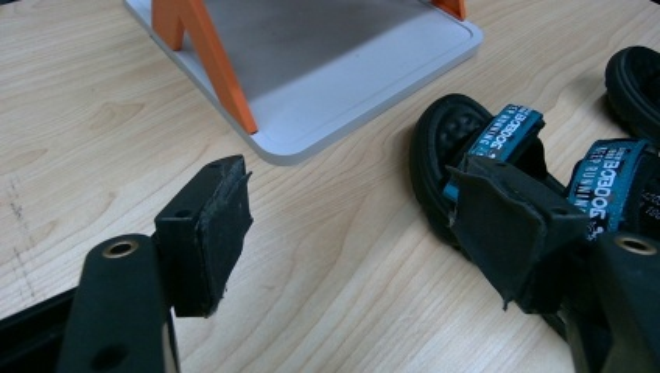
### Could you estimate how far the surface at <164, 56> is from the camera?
27.8 cm

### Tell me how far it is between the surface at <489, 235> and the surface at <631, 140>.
12.7 cm

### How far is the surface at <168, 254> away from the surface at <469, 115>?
20.3 cm

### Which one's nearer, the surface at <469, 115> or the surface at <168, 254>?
The surface at <168, 254>

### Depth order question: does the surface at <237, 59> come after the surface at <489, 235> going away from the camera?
Yes

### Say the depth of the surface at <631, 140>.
15.8 cm

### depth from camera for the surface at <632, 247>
6.5 cm

